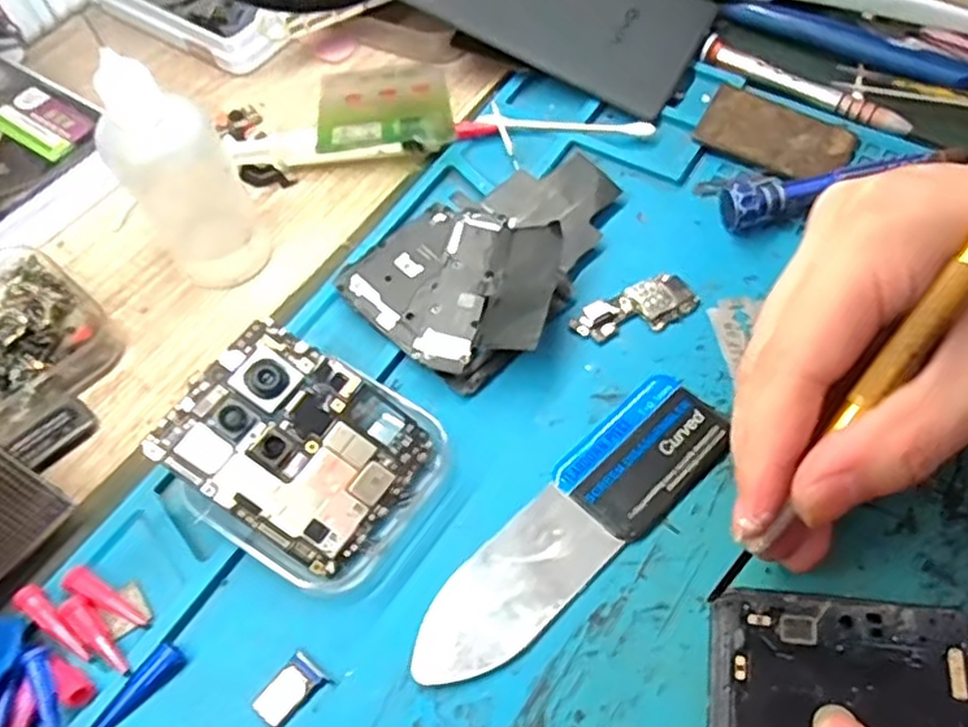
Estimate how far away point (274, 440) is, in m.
0.226
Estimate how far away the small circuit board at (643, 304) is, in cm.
27.2
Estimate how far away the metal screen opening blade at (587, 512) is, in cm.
23.3
